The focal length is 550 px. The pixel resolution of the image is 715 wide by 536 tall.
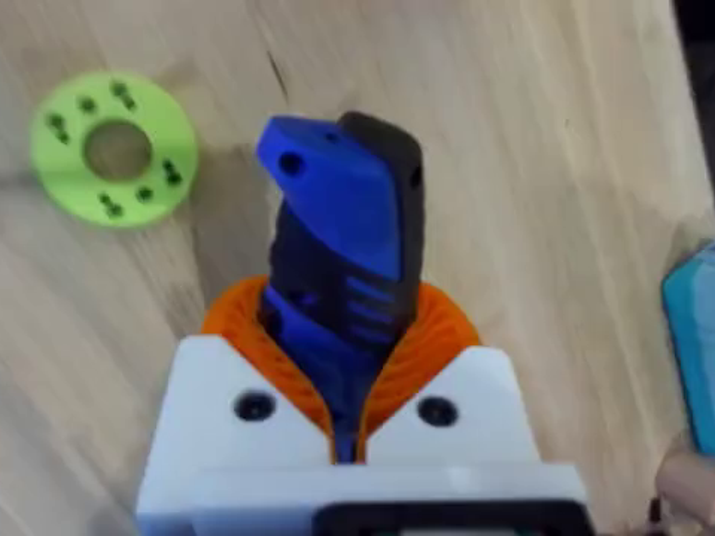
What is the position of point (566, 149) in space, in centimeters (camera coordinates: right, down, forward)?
(16.5, -9.4, 43.9)

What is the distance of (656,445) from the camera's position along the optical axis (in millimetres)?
557

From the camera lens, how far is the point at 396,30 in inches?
14.53

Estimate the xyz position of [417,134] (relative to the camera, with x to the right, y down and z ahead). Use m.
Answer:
(0.043, -0.095, 0.390)

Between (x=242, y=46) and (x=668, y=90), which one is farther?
(x=668, y=90)

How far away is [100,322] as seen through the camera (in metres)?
0.340

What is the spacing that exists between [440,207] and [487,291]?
8.3 cm

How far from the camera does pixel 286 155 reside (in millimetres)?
151

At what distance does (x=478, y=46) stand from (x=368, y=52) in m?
0.085

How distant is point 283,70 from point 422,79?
0.099 metres

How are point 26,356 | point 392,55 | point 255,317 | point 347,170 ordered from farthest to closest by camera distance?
point 392,55, point 26,356, point 255,317, point 347,170

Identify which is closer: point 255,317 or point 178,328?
point 255,317

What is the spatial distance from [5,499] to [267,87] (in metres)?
0.317

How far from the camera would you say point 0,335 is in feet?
1.053

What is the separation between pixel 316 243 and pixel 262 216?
8.33 inches

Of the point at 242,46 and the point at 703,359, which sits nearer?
the point at 242,46

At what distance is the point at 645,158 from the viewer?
0.470 m

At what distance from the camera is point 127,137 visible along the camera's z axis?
317 millimetres

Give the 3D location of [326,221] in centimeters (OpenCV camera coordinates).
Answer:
(-0.9, -1.3, 15.5)

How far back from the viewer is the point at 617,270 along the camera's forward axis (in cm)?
48.6

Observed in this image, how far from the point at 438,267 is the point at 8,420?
0.310 metres

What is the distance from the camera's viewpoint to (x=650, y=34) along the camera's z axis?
44.3 centimetres

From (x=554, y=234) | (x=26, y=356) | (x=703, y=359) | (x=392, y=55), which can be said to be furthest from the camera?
(x=703, y=359)
